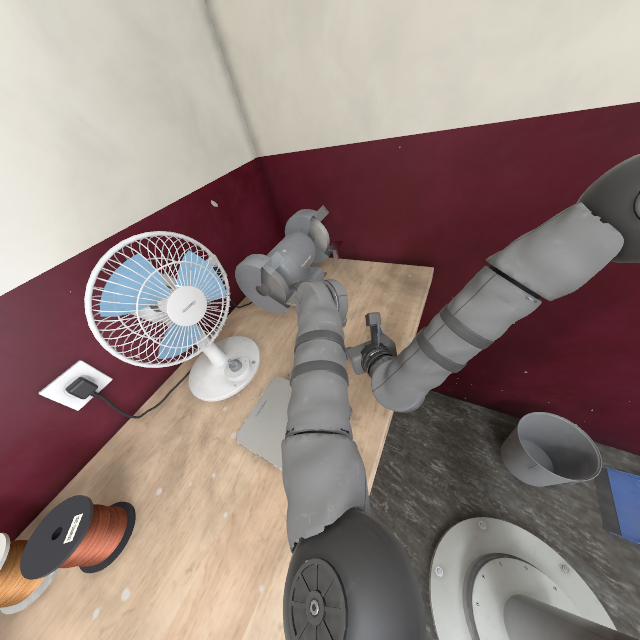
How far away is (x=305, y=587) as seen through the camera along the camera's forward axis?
148 mm

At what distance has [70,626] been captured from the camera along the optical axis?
37.0 centimetres

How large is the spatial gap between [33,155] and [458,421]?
5.601ft

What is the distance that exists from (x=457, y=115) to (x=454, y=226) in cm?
26.3

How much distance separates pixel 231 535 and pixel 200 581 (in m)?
0.067

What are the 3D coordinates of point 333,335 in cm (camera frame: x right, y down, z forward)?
(1.8, 2.1, 31.5)

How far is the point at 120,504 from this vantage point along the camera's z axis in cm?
47.2

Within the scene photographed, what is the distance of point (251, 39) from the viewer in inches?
23.21

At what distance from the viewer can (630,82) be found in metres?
0.402

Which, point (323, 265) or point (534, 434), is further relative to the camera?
point (534, 434)

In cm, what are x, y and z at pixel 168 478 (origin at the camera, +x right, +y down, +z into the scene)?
(-32.3, 33.8, 49.4)

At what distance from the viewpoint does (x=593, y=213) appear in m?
0.218

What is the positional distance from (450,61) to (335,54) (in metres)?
0.257

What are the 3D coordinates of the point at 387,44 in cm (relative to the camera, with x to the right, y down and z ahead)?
(14.4, -58.9, 49.4)

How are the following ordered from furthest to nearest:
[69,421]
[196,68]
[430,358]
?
1. [196,68]
2. [69,421]
3. [430,358]

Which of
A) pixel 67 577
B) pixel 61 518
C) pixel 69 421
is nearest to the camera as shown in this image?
pixel 61 518

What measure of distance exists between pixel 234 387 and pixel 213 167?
63.7 cm

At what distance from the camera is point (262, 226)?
0.899m

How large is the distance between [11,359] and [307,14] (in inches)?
36.62

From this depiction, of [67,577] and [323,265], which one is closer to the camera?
[67,577]

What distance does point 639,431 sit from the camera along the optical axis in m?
0.915

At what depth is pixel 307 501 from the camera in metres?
0.186
